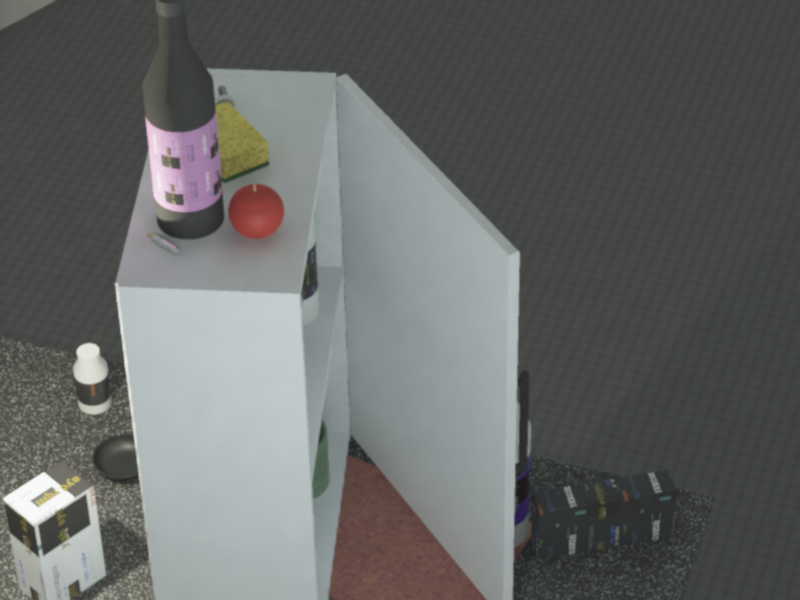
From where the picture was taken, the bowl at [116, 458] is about 3.34 m away.
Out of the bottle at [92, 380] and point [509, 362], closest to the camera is point [509, 362].
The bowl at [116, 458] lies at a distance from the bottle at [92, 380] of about 0.11 m.
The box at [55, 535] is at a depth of 3.07 m.
